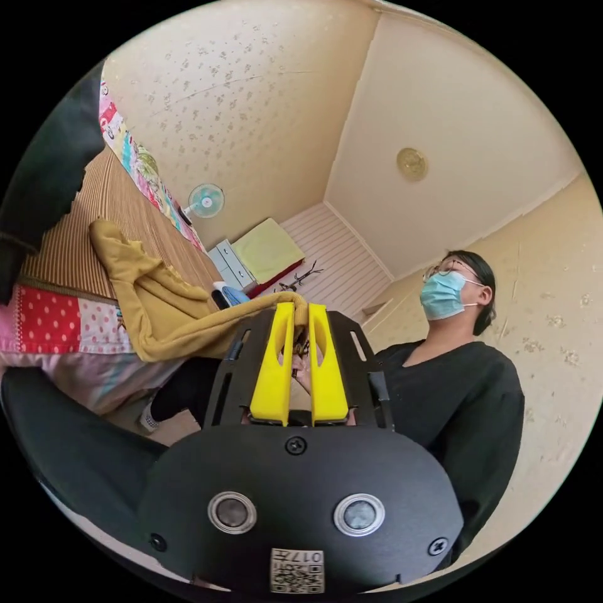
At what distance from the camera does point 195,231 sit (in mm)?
1623

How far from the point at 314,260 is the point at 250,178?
182.0cm

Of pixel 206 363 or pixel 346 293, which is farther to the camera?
pixel 346 293

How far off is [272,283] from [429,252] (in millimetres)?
2619

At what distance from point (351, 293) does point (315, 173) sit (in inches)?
89.58

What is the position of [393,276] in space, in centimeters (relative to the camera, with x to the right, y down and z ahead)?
(182.4, -67.4, 334.4)

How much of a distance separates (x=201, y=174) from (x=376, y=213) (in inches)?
104.95

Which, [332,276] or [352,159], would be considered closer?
[352,159]

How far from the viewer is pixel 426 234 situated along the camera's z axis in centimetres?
207.1

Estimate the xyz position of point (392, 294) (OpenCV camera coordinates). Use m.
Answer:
(1.382, -0.220, 2.598)

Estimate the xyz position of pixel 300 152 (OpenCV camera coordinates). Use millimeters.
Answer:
(-61, -2174, 1904)

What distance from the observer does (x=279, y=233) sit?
289.5 cm

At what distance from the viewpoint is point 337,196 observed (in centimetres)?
309.0

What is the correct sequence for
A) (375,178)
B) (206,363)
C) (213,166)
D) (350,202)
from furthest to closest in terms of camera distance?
(350,202) → (375,178) → (213,166) → (206,363)

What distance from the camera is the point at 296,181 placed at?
8.058 ft

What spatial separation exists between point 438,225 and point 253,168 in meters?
2.52

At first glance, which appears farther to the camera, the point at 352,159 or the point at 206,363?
the point at 352,159

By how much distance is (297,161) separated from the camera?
2045 millimetres

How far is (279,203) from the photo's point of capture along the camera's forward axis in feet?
8.98

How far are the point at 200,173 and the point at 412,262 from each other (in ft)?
10.90

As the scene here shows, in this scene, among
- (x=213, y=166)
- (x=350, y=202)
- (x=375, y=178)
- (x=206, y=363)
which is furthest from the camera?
(x=350, y=202)

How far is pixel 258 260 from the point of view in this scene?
277.7cm

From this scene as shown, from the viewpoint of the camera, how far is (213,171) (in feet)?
4.80
